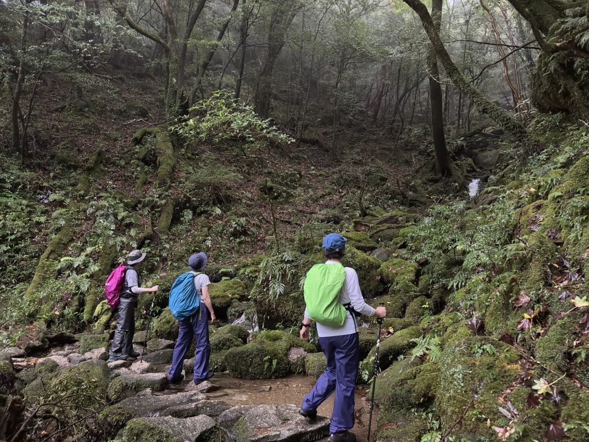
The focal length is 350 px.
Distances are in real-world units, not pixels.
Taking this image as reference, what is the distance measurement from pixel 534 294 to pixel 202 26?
25238mm

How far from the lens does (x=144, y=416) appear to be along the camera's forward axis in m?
3.98

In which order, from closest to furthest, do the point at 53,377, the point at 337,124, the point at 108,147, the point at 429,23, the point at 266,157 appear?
1. the point at 53,377
2. the point at 429,23
3. the point at 108,147
4. the point at 266,157
5. the point at 337,124

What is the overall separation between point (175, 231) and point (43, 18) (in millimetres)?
8506

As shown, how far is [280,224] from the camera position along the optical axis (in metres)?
14.6

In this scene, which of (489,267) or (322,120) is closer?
(489,267)

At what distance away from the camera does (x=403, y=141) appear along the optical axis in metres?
25.3

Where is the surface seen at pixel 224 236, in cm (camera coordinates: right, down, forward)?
(-267, 60, 1325)

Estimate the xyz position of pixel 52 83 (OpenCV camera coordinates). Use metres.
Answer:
(-13.64, -7.74, 19.73)

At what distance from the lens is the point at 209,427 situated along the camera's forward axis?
360 centimetres

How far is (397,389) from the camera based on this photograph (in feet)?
13.0

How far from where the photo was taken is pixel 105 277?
10281 mm

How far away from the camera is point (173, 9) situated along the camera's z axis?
24719 millimetres

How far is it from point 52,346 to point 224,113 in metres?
6.22

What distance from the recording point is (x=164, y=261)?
1169 centimetres

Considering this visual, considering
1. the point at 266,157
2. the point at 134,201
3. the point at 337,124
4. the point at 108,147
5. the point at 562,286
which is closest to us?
the point at 562,286

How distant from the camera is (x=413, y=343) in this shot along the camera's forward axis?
5277 millimetres

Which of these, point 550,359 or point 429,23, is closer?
point 550,359

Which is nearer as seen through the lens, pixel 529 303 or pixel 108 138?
pixel 529 303

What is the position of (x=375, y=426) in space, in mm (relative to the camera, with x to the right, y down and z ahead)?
(931, 2346, 4004)

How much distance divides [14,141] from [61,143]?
1677 mm

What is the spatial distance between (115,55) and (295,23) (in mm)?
13924

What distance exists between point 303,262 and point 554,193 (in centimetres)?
483
